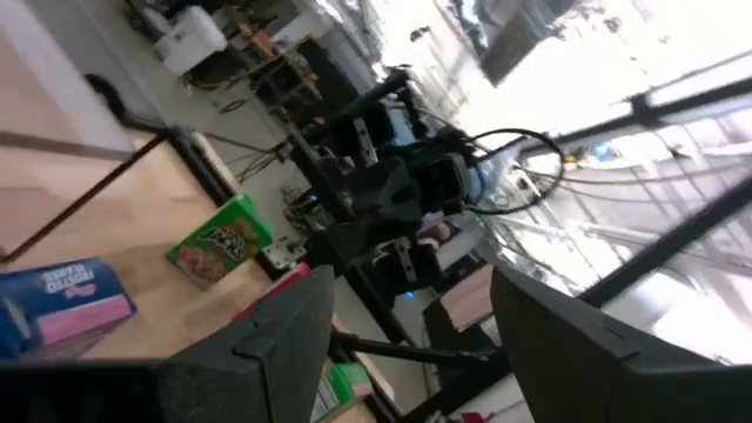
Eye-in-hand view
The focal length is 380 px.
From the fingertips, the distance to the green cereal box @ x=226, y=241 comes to 17.3 in.
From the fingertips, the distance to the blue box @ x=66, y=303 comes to 7.2 in.
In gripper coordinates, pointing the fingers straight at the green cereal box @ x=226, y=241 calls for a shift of 8.3 in to the left and 5.7 in down.
